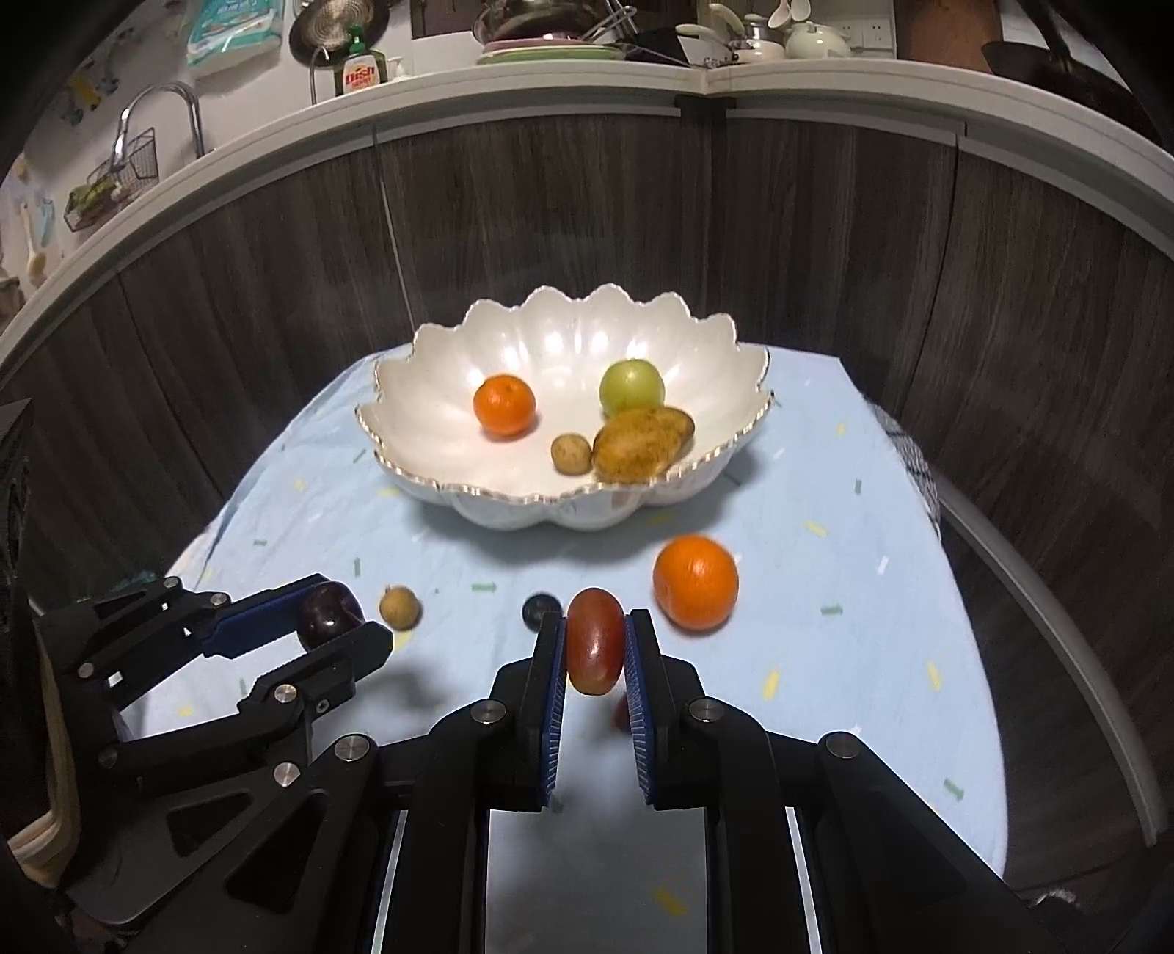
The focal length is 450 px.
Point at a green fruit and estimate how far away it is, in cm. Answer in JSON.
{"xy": [629, 385], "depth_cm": 30.6}
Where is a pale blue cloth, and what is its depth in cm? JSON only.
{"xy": [601, 872], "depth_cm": 13.6}
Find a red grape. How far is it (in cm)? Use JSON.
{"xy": [593, 614], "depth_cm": 11.8}
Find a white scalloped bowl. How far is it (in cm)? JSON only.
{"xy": [560, 343], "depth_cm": 39.6}
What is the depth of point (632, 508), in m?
0.227
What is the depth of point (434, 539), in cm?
27.3
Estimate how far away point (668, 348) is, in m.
0.366
